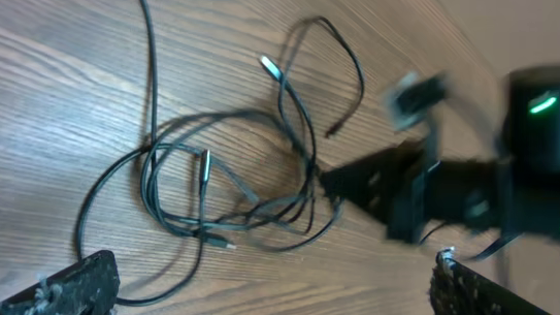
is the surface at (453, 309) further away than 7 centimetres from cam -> Yes.
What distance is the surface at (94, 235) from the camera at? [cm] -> 27.0 centimetres.
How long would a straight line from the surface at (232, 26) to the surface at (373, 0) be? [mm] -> 270 millimetres.
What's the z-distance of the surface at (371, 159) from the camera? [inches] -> 11.6 inches.
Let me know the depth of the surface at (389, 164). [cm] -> 28.2 centimetres.
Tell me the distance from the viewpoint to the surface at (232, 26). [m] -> 0.346 metres.
